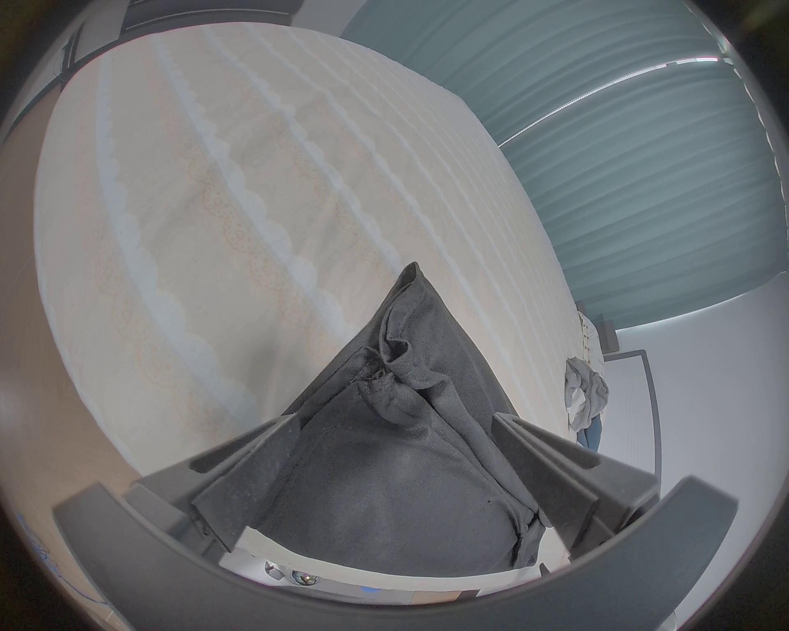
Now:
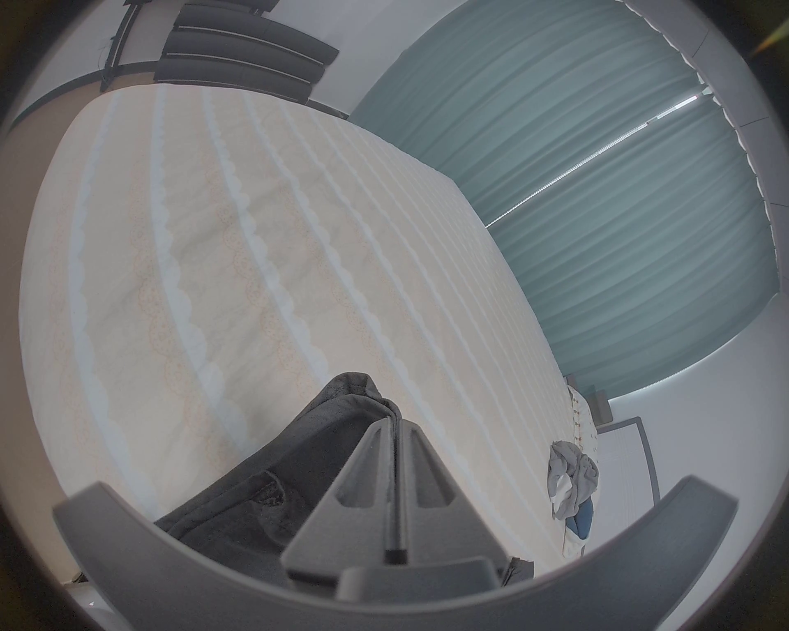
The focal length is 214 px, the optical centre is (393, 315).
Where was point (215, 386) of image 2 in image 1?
[307, 277]
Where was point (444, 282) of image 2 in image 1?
[474, 194]
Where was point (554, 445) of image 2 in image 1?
[569, 360]
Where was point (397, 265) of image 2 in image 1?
[435, 174]
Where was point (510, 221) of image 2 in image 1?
[521, 143]
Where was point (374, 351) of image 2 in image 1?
[432, 247]
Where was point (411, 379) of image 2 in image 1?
[463, 276]
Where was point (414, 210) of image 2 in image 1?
[436, 125]
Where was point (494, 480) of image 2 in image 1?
[528, 377]
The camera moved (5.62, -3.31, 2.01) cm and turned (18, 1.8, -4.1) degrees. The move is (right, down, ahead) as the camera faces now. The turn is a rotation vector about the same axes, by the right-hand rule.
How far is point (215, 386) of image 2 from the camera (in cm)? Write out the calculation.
Same point in image 1: (307, 277)
Lens distortion: too large to triangulate
Depth by eye ≈ 10.9 cm
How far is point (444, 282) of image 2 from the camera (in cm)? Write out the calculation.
Same point in image 1: (474, 194)
Lens distortion: too large to triangulate
Depth by eye ≈ 38.2 cm
